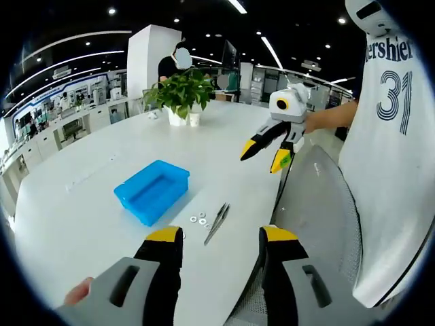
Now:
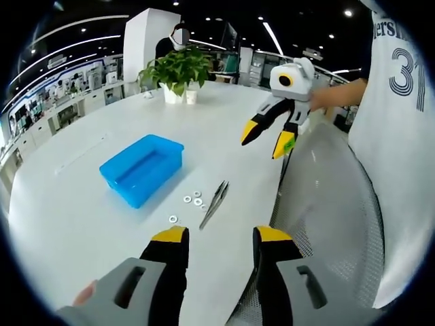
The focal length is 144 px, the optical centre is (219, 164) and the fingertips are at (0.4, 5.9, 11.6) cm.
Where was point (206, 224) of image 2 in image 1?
[210, 240]
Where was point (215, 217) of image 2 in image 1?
[218, 234]
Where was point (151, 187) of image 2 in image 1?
[162, 208]
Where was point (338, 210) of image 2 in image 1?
[327, 224]
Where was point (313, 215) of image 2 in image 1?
[305, 230]
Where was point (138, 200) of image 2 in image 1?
[150, 219]
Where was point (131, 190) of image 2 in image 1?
[143, 210]
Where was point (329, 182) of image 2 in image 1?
[320, 200]
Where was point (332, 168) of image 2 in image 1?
[323, 187]
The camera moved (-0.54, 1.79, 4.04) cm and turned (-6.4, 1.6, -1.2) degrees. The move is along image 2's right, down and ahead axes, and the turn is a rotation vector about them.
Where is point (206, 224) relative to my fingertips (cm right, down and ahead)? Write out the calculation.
Match in image 1: (210, 240)
Lens distortion: small
Without the rotation = (210, 240) rotated by (6.4, -1.6, 1.2) degrees = (205, 220)
Disparity in y = 220 - 224 = -4 px, too small to triangulate
Depth by eye ≈ 22.4 cm
Right of the camera ≈ -2.2 cm
Down from the camera ≈ 10.2 cm
Offset = (right, down, depth) - fingertips = (-2.2, 10.2, 22.4) - (0.4, 5.9, 11.6) = (-2.6, 4.3, 10.8) cm
Would the fingertips close on that exact spot? no
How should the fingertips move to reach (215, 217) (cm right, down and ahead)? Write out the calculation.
Match in image 1: (218, 234)
Lens distortion: small
Without the rotation = (218, 234) rotated by (6.4, -1.6, 1.2) degrees = (213, 215)
Disparity in x = 213 - 215 = -2 px, too small to triangulate
Depth by eye ≈ 23.7 cm
Right of the camera ≈ -0.6 cm
Down from the camera ≈ 9.3 cm
Offset = (right, down, depth) - fingertips = (-0.6, 9.3, 23.7) - (0.4, 5.9, 11.6) = (-1.0, 3.4, 12.1) cm
Would the fingertips close on that exact spot? no
